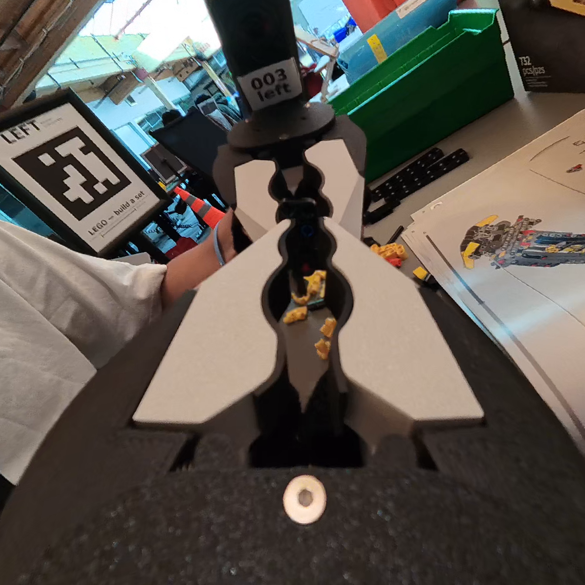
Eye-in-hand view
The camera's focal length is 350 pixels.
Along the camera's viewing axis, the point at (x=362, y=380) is 7.2 centimetres out.
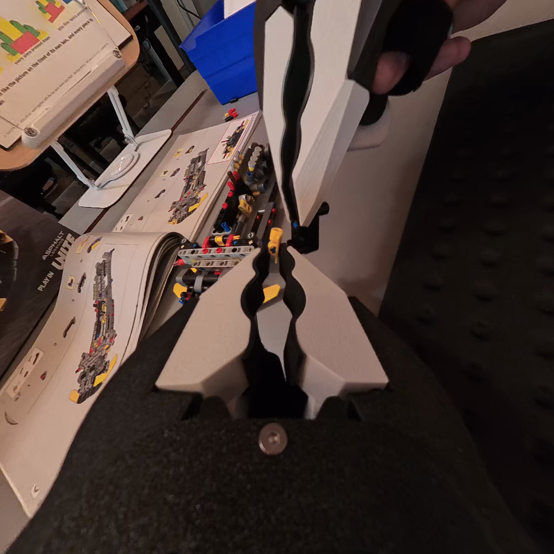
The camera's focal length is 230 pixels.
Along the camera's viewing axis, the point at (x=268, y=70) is 12.4 centimetres out.
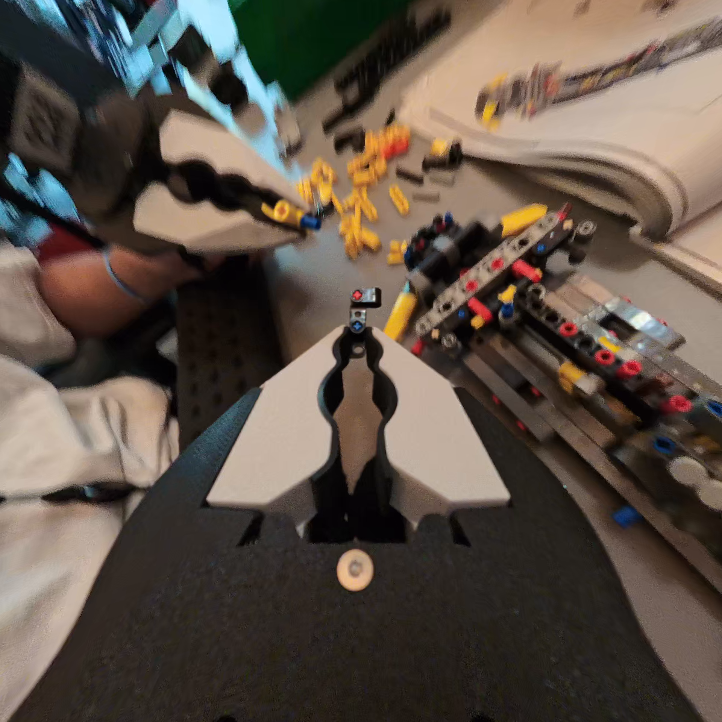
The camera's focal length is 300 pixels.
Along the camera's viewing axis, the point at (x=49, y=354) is 34.7 centimetres out.
